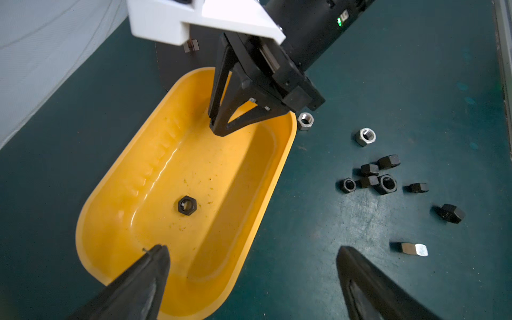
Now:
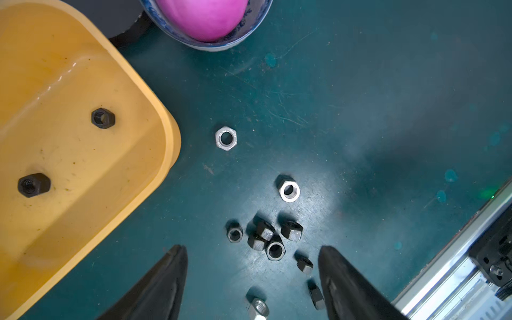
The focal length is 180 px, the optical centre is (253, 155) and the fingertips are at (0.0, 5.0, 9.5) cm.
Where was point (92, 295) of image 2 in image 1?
[254, 305]
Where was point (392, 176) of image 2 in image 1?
[425, 102]
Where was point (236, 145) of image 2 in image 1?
[312, 125]
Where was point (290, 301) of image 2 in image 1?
[432, 233]
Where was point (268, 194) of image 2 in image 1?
[353, 147]
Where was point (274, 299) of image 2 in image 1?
[417, 238]
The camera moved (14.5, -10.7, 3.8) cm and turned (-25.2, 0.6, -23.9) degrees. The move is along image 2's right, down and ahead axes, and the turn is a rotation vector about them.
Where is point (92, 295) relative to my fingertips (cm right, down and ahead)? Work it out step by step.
In image 1: (254, 305)
Lens distortion: small
With the camera's turn undone = (254, 305) rotated by (25.2, -0.6, 23.9) degrees = (218, 194)
Parallax in x = 218 − 92 = 126 px
Pixels from centre = 218 − 253 = -35 px
Depth = (focal length × move right − pixels from centre × move ahead) / parallax = (180 × 14.5 − (-35) × 3.8) / 126 = (2610 − (-133)) / 126 = 2743 / 126 = 21.8 cm
Right of the camera ≈ -19.7 cm
Down from the camera ≈ 16.1 cm
From the fingertips = (right, down, depth) − fingertips = (-19.7, 16.1, 21.8) − (0.0, 5.0, 9.5) = (-19.7, 11.1, 12.3) cm
Would the fingertips close on that exact spot? no
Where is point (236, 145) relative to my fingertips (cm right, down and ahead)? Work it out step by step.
In image 1: (312, 125)
Lens distortion: small
With the camera's turn undone = (312, 125) rotated by (25.2, -0.6, 23.9) degrees = (345, 67)
Parallax in x = 345 − 236 = 109 px
Pixels from centre = 345 − 253 = 92 px
Depth = (focal length × move right − pixels from centre × move ahead) / parallax = (180 × 14.5 − 92 × 3.8) / 109 = (2610 − 349.6) / 109 = 2260.4 / 109 = 20.7 cm
Right of the camera ≈ -1.9 cm
Down from the camera ≈ -1.0 cm
From the fingertips = (right, down, depth) − fingertips = (-1.9, -1.0, 20.7) − (0.0, 5.0, 9.5) = (-1.9, -6.0, 11.2) cm
Would the fingertips close on that exact spot? no
